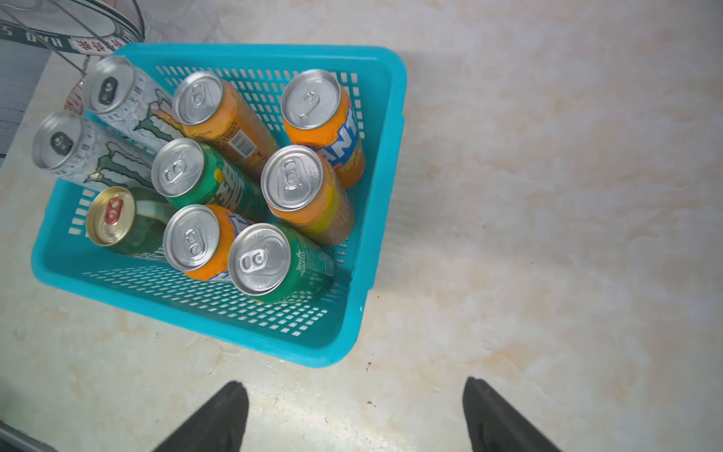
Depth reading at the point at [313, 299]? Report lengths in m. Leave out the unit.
0.258

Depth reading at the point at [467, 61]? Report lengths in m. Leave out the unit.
0.318

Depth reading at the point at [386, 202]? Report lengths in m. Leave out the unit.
0.200

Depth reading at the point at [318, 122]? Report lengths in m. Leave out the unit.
0.211

